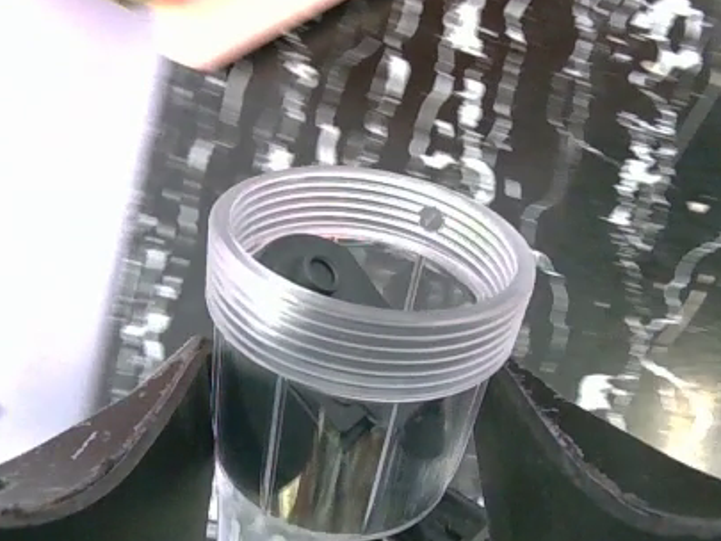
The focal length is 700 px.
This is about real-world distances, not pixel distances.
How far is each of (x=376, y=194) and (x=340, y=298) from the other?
26 millimetres

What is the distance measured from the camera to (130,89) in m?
0.73

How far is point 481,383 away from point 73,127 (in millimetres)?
679

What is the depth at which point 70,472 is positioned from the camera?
8.0 cm

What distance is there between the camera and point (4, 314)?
0.68 metres

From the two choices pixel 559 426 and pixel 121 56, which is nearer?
pixel 559 426

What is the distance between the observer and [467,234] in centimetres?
14.1

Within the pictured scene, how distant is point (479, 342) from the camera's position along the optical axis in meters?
0.11

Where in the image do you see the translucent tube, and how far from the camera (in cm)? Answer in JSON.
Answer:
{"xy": [358, 387], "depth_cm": 10.6}

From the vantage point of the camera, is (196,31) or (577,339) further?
(196,31)

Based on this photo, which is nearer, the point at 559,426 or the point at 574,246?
the point at 559,426

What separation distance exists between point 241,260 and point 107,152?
0.67 meters

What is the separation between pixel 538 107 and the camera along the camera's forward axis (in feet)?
1.27

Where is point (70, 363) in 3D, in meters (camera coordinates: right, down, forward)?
(-0.308, 0.099, 0.737)

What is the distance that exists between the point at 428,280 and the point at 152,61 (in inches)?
26.61

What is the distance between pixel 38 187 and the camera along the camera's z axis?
26.99 inches

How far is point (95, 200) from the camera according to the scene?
724 millimetres

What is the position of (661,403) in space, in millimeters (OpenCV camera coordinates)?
(137, 60, 315)
